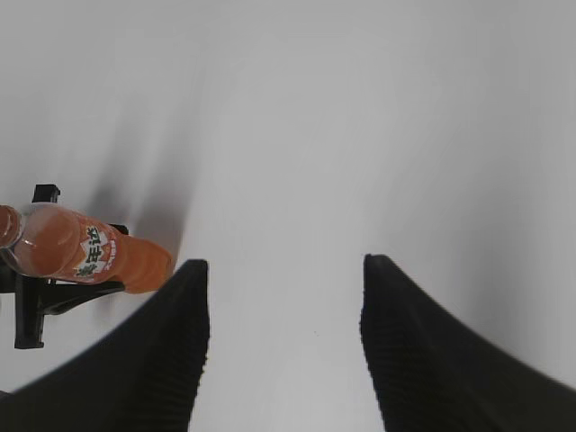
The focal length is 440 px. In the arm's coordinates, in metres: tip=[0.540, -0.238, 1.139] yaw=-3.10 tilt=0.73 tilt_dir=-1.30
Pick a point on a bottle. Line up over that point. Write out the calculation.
Bottle: pixel (85, 251)
Where the gripper would land: (349, 318)
Gap right in the picture: about -0.213 m
Gap up in the picture: about 0.057 m
Picture right, in the arm's axes = (cos(yaw), sin(yaw)) = (cos(-3.10), sin(-3.10)) = (-0.999, -0.042)
Picture up, in the arm's axes = (-sin(yaw), cos(yaw)) = (0.042, -0.999)
Move = gap right * picture right + gap up * picture up = -0.213 * (-0.999, -0.042) + 0.057 * (0.042, -0.999) = (0.215, -0.048) m
Goal = tip + move = (0.540, -0.238) + (0.215, -0.048) = (0.755, -0.286) m
Distance to move = sqrt(0.215^2 + (-0.048)^2) = 0.220 m
Already lined up (within 0.02 m)? 0.220 >= 0.02, so no
